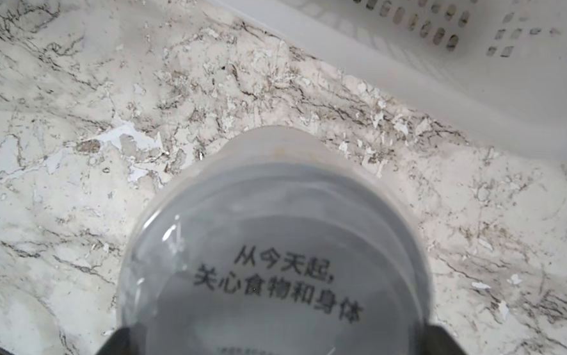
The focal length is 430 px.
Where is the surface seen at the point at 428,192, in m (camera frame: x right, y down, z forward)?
(0.096, 0.007, 0.295)

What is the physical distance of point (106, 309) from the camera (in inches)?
12.44

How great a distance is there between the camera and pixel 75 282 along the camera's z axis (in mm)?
314

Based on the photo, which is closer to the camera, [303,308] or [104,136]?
[303,308]

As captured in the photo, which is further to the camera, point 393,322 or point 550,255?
point 550,255

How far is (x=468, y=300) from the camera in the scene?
30.6 centimetres

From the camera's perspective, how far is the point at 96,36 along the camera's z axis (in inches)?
11.16

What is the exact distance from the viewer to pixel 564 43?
0.209 metres

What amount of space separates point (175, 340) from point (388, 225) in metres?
0.048

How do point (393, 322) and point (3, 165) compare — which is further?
point (3, 165)

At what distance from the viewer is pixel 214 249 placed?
0.087 meters

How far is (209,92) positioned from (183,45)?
3.5cm

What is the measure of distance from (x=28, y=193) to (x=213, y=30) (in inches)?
6.72

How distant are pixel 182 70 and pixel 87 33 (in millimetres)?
71

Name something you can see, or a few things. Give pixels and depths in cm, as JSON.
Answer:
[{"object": "eighth cup", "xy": [272, 263], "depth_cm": 8.7}]

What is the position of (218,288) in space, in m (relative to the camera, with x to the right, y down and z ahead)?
(-0.013, 0.020, 0.088)

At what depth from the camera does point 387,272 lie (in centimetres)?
8.9

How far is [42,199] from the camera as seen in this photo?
0.998 ft
